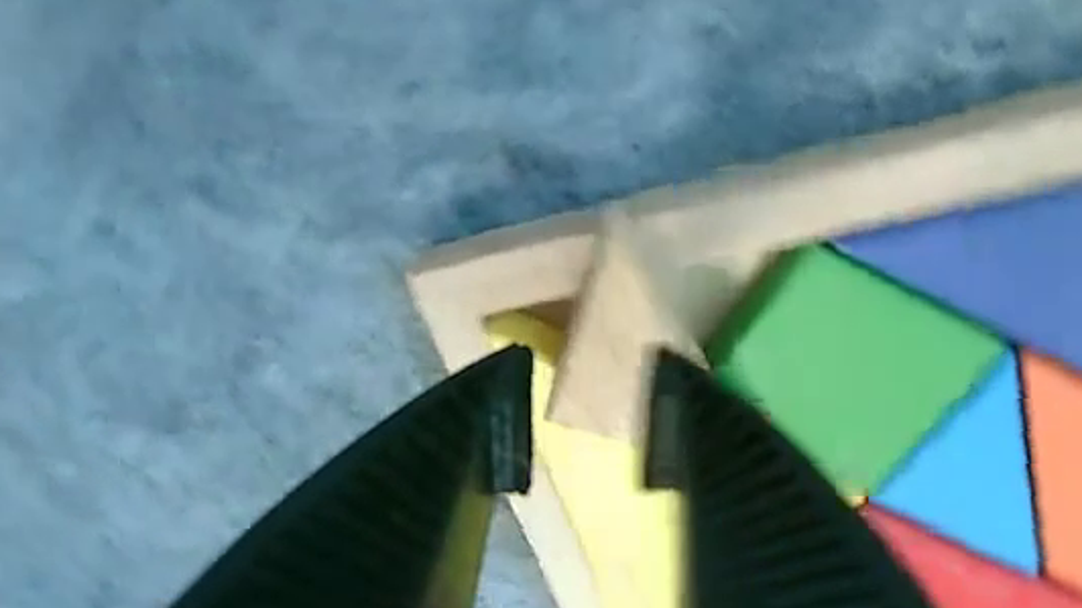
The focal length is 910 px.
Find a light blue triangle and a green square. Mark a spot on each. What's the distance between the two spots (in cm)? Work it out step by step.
Light blue triangle: at (963, 487), depth ~ 14.9 cm
Green square: at (853, 360), depth ~ 13.9 cm
Difference across the image ~ 3.0 cm
Depth difference = 14.9 - 13.9 = 1.0 cm
Distance = sqrt(difference across the image**2 + depth difference**2) = sqrt(3.0**2 + 1.0**2) = 3.2 cm
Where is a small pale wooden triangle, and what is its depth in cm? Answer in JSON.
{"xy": [623, 320], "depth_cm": 13.7}
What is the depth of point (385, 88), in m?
0.134
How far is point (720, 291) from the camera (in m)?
0.142
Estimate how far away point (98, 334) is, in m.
0.157
